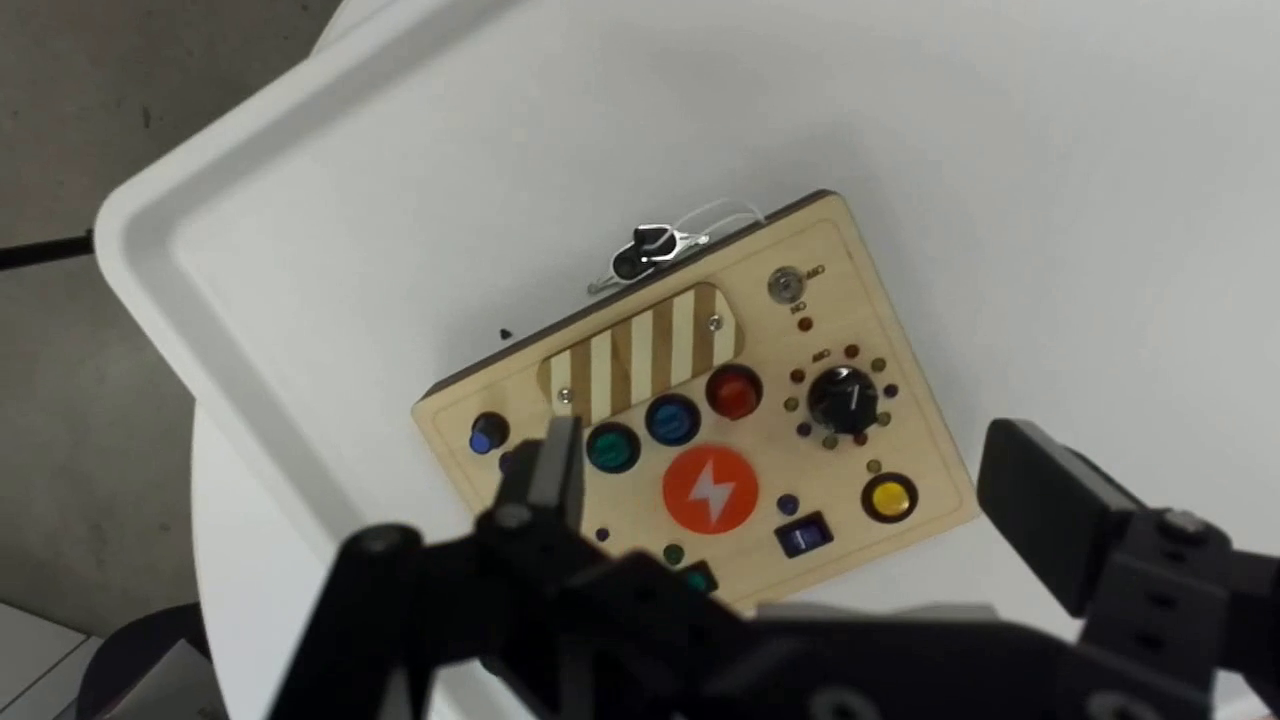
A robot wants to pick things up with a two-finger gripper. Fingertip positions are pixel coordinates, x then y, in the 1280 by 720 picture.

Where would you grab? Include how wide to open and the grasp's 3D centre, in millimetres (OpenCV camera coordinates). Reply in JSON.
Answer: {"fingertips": [[838, 476], [850, 318]], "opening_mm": 66, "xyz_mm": [80, 15, 289]}

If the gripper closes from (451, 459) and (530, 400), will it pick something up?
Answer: Yes

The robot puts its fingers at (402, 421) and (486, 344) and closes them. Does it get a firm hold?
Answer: No

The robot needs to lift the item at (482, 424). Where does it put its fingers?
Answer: [[463, 455], [518, 405]]

